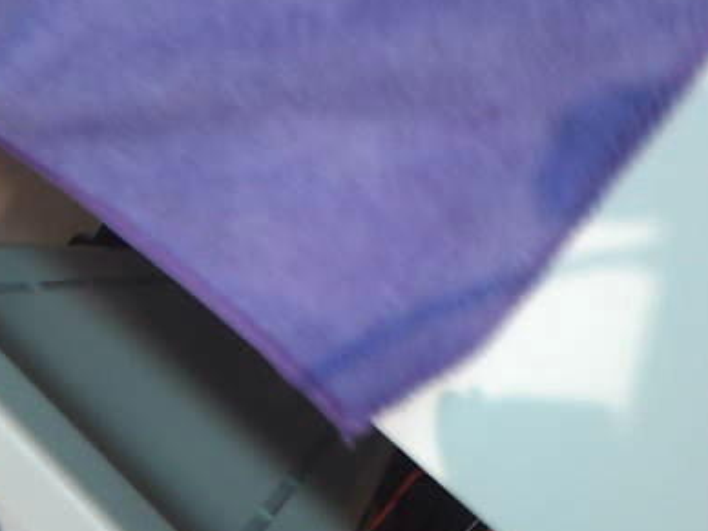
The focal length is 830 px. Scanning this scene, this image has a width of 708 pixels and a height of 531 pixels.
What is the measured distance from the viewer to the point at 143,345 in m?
0.597

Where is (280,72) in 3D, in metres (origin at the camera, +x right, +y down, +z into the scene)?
(-0.018, -0.046, 0.198)

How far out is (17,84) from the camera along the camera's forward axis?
21.6 cm

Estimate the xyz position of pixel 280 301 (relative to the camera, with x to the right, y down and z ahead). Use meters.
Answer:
(-0.018, 0.009, 0.204)

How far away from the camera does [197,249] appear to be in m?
0.208

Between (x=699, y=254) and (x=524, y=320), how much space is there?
3.8cm

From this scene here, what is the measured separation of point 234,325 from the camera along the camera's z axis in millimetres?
207

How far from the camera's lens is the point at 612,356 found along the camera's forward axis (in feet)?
0.619

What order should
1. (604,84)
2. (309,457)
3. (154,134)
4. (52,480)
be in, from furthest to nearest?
(309,457), (52,480), (154,134), (604,84)

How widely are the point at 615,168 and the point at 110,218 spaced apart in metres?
0.123

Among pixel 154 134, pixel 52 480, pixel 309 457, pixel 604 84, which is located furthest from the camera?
pixel 309 457

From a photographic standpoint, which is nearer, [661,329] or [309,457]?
[661,329]

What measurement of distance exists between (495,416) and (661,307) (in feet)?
0.143

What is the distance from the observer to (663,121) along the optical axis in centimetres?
18.0

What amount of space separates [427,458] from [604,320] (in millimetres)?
53

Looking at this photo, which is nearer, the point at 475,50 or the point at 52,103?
the point at 475,50

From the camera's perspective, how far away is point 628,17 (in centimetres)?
17.9

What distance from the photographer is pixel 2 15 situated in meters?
0.218

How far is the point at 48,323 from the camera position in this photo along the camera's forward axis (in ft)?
1.765

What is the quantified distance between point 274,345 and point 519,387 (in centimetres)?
5.9

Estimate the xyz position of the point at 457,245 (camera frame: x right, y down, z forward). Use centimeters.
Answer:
(2.3, -0.5, 19.3)

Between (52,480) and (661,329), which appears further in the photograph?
(52,480)
